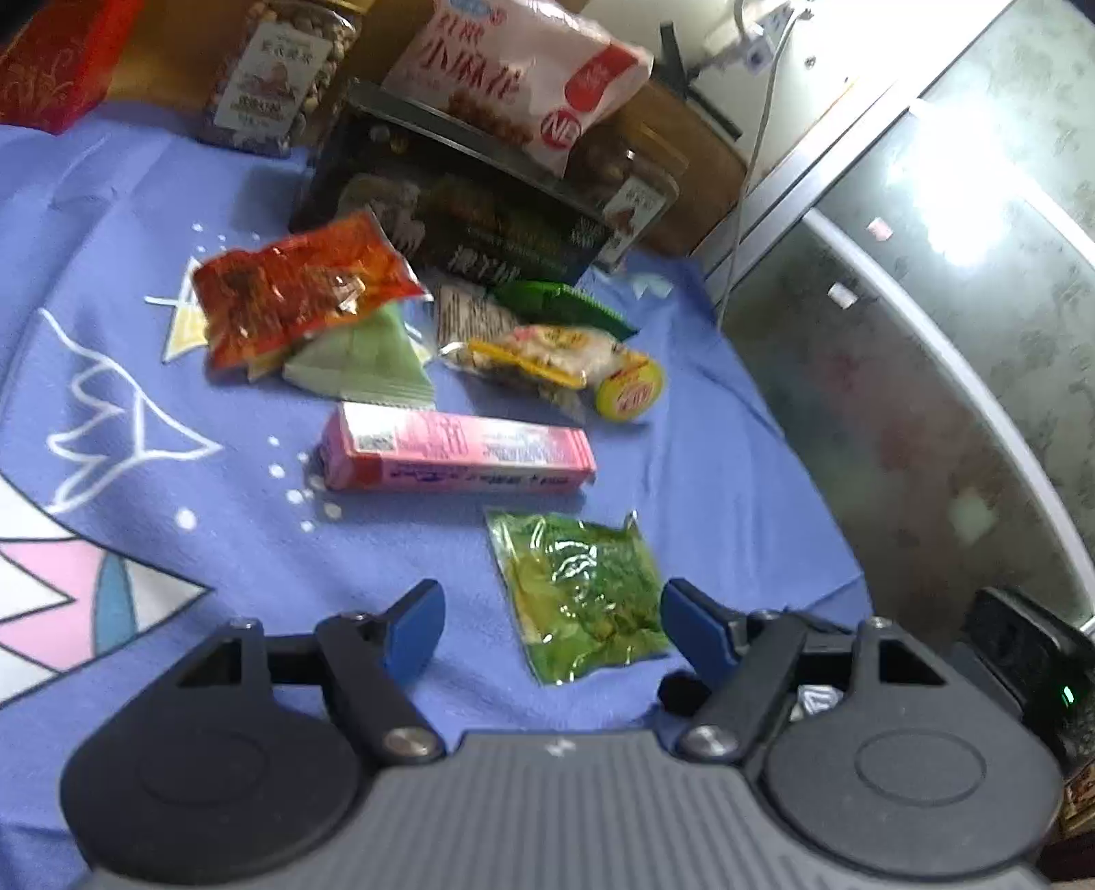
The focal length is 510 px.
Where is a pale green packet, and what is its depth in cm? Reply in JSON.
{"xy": [363, 363], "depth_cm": 18.5}
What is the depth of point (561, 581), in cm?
19.5
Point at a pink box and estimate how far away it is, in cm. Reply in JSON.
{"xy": [456, 449], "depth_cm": 17.9}
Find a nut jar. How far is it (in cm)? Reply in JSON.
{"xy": [274, 76], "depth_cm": 23.7}
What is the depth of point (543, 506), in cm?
22.3
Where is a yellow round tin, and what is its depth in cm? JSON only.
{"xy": [630, 391], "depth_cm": 30.8}
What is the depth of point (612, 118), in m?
0.45
